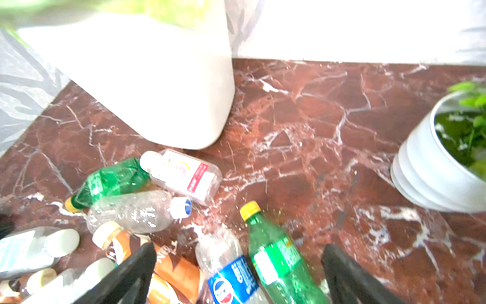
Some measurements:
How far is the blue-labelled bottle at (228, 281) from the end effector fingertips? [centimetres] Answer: 14.9 centimetres
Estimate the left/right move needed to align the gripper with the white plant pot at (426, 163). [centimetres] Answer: right by 22.7 centimetres
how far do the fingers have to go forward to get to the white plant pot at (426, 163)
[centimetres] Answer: 11.2 centimetres
